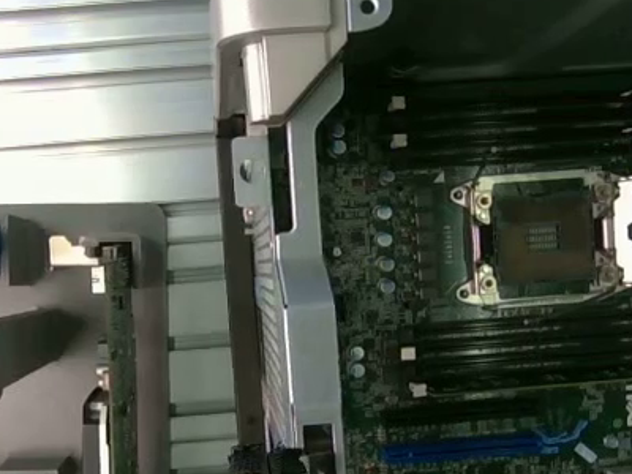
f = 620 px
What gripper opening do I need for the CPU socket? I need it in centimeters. 8.2
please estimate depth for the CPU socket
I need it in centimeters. 35.1
